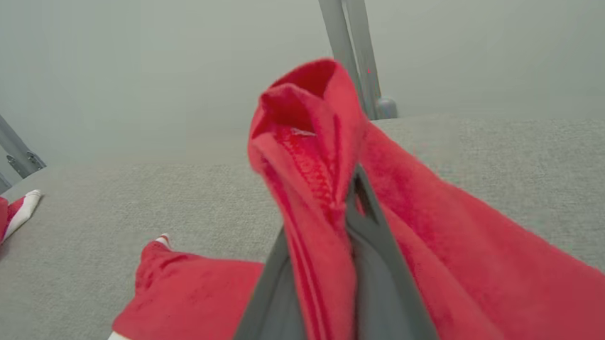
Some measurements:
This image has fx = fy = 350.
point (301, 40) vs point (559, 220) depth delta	44.7 centimetres
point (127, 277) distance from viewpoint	29.1 centimetres
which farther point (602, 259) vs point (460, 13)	Point (460, 13)
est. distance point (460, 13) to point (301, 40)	28.5 centimetres
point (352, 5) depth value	58.6 centimetres
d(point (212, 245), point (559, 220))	24.5 centimetres
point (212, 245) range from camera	28.8 centimetres
